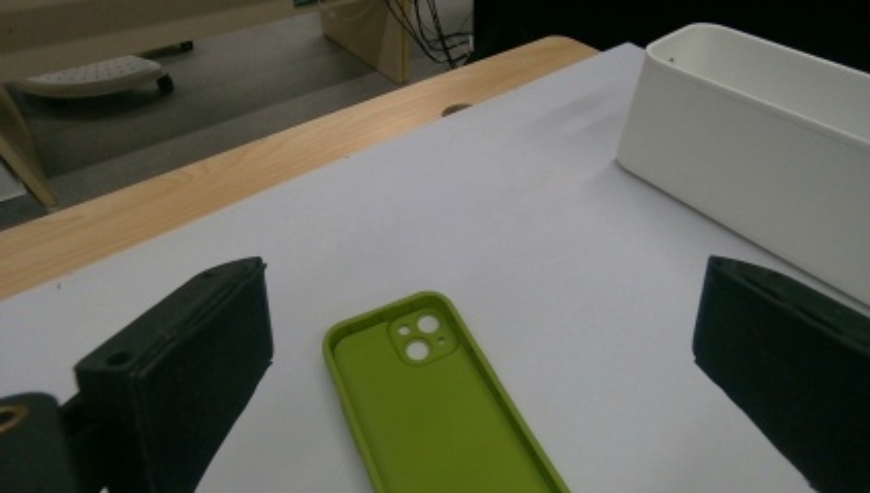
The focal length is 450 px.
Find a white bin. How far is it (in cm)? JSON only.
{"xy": [743, 138], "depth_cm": 28.0}
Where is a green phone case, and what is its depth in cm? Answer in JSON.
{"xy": [442, 436], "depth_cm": 21.5}
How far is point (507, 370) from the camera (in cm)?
24.2
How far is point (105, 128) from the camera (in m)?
1.442
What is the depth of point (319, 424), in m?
0.218
